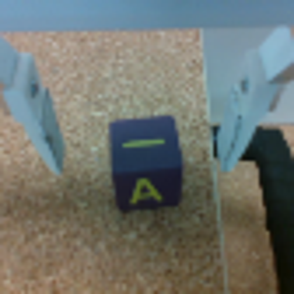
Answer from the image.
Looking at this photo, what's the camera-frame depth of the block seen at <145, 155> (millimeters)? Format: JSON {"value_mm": 176}
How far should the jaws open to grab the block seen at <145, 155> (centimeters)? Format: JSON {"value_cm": 3.1}
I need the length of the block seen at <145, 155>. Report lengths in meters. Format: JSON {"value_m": 0.046}
